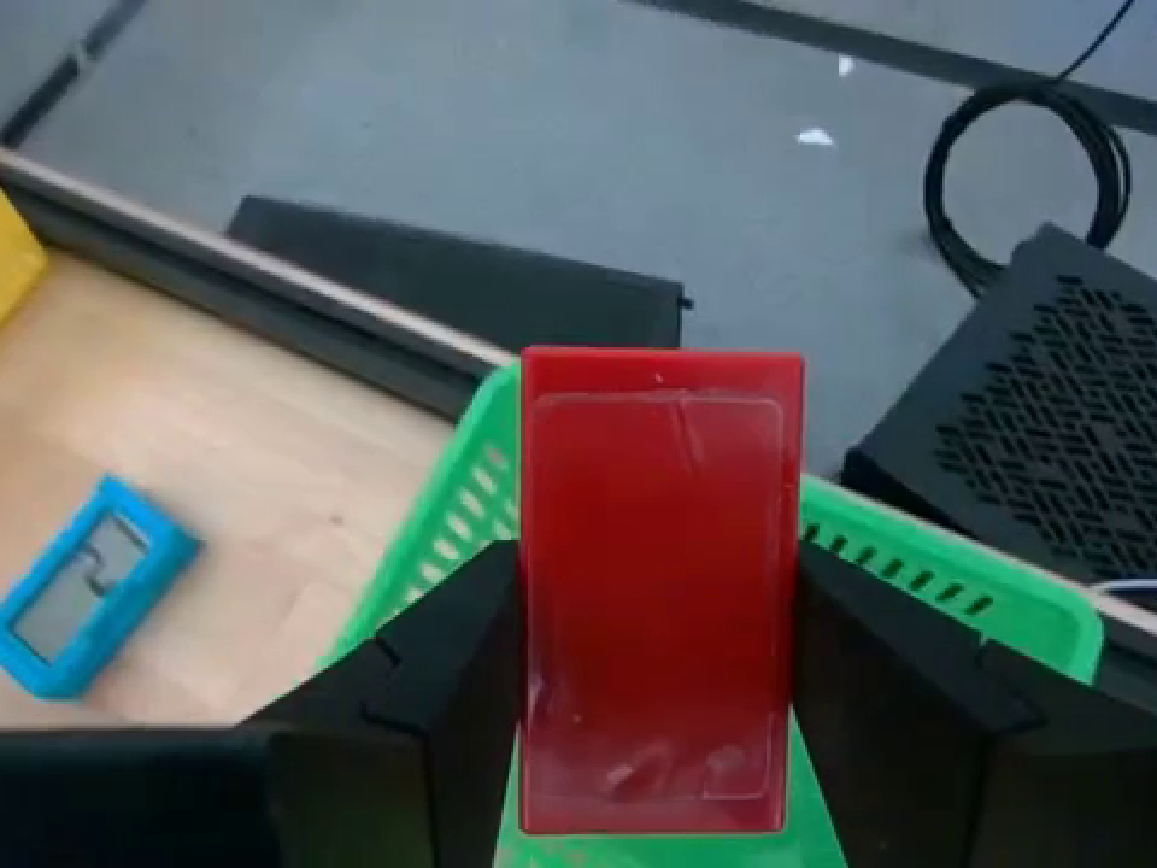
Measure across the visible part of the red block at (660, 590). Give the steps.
True size ≈ 3.2 cm
Opposite edges: (526, 590), (791, 590)
Apparent size = 791 - 526 = 265 px
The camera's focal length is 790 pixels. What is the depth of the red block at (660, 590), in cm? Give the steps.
Distance from the camera = focal length · true size / apparent size = 790 · 3.2 / 265 = 9.5 cm
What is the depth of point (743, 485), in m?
0.09
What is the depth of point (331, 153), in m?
1.23
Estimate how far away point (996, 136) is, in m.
1.12
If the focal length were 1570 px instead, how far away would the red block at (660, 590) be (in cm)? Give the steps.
Distance from the camera = focal length · true size / apparent size = 1570 · 3.2 / 265 = 19.0 cm
